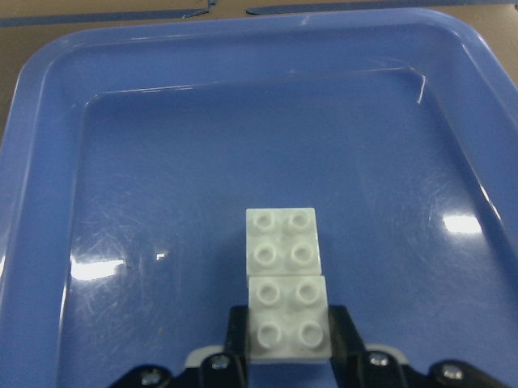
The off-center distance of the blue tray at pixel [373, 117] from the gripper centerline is 5.7 cm to the right.
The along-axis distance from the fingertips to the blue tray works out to 8.1 cm.
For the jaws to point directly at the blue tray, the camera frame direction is up.
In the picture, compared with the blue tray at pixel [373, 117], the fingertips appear lower.
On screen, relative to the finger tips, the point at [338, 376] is lower.
